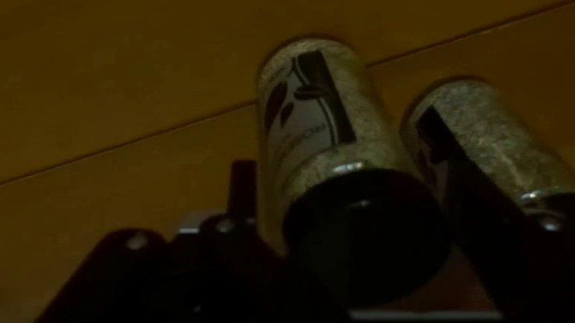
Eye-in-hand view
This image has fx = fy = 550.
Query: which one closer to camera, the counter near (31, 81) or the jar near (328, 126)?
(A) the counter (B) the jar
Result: B
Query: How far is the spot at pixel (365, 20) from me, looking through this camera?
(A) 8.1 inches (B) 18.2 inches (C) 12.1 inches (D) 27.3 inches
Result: A
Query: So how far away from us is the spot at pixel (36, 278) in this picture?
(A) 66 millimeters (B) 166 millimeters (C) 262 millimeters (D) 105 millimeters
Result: C
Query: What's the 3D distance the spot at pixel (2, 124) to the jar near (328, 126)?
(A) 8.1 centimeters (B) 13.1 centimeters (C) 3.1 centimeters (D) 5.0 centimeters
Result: B
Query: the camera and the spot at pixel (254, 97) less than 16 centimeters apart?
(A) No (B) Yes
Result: A
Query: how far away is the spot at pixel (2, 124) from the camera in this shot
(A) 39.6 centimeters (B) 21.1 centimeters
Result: B
